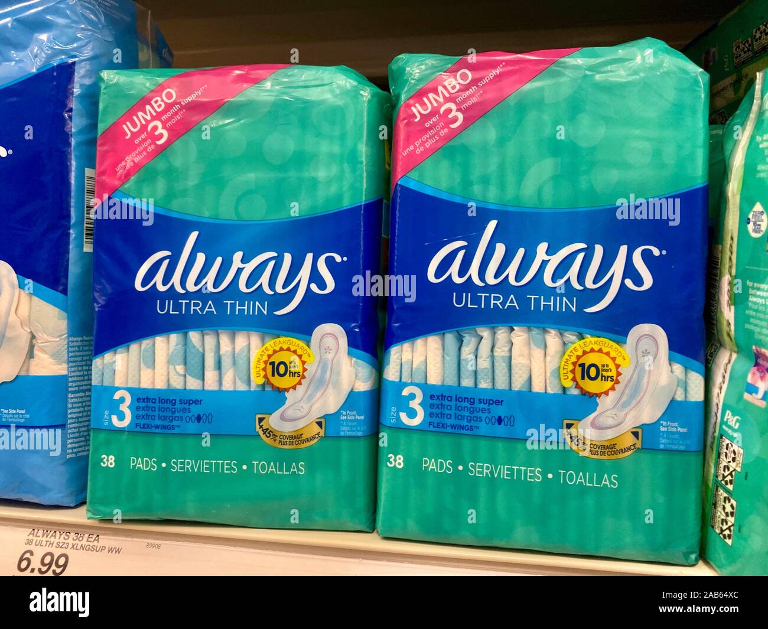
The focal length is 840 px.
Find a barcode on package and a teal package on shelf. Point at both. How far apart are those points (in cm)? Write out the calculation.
Barcode on package: at (89, 209), depth ≈ 44.7 cm
Teal package on shelf: at (546, 300), depth ≈ 39.7 cm
Difference across the image ≈ 23.9 cm
Depth difference = 44.7 - 39.7 = 5.0 cm
Distance = √(difference across the image² + depth difference²) = √(23.9² + 5.0²) = 24.4 cm
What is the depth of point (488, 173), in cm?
40.1
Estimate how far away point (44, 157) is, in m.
0.435
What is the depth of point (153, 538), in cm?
42.9
